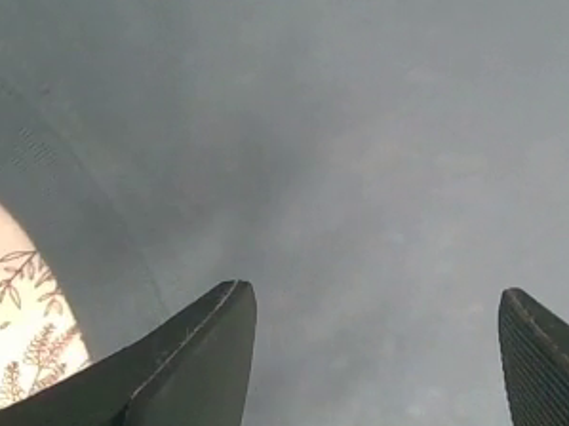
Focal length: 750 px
How far off is pixel (320, 52) from whoever took this picture? [millimetres]
=> 198 mm
How far off is pixel (103, 314) from whoever took this picture? [millimetres]
=> 219 mm
How far off is pixel (54, 369) from whoever took this picture? [millimetres]
=> 224 mm
How far off is pixel (528, 337) from whoever took this picture? [millimetres]
=> 114 mm
How far off is pixel (280, 58) from whoever took this picture? [millimetres]
=> 198 mm
How far off is pixel (497, 137) from whoever took this picture? [millimetres]
=> 215 mm
